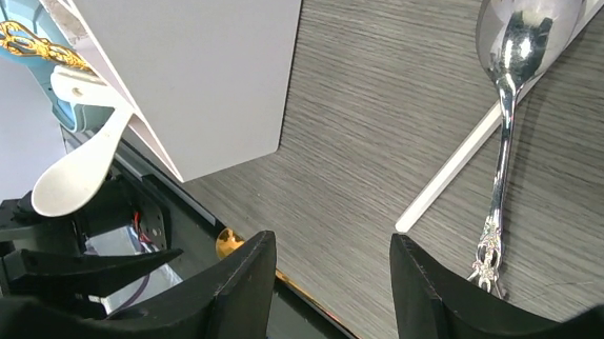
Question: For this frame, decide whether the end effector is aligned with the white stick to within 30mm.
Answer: Nope

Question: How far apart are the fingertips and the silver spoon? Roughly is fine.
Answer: 105mm

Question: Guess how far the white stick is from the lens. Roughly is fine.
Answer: 209mm

